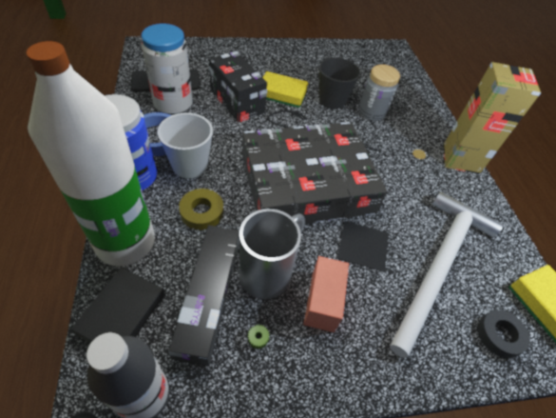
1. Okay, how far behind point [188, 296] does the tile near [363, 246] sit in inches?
4.5
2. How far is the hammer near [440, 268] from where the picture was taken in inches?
22.5
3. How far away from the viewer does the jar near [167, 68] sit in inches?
26.6
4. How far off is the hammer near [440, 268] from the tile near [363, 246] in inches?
4.6
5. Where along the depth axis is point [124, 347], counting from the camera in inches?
12.8
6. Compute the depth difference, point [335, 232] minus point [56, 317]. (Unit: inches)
-21.3
